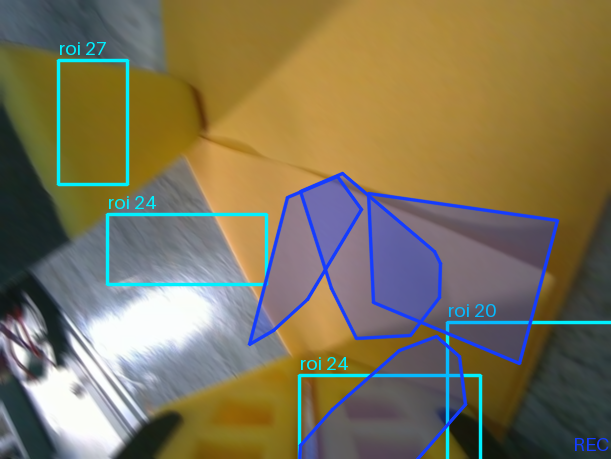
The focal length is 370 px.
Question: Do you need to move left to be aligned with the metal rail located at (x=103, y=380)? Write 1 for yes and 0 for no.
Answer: 1

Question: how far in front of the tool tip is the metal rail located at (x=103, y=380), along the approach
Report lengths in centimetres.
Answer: approximately 11.6 cm

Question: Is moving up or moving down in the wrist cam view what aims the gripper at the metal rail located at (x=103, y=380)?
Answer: down

